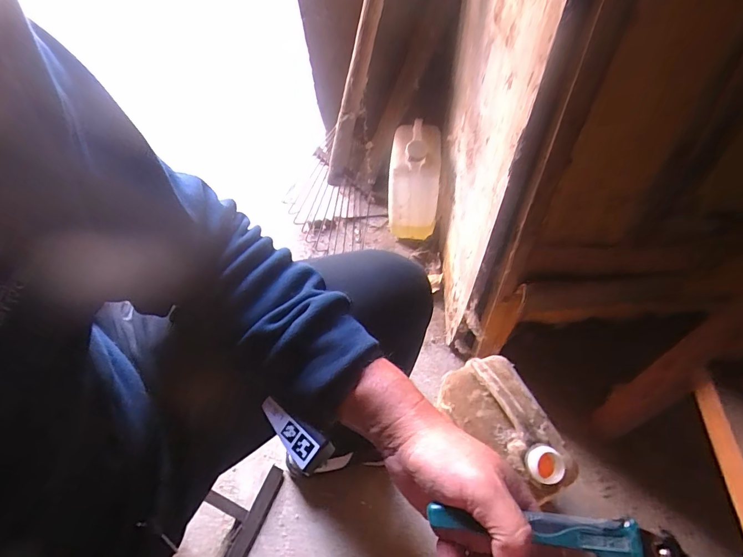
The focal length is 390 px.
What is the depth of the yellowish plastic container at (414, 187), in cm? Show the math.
Edge pixels: (419, 119), (408, 239)
Physical size: about 31.8 cm
Size in the image = sqrt((419 - 408)^2 + (239 - 119)^2) = 121 px
Depth = focal length * physical size / size in the image = 390 * 31.8 / 121 = 102.5 cm
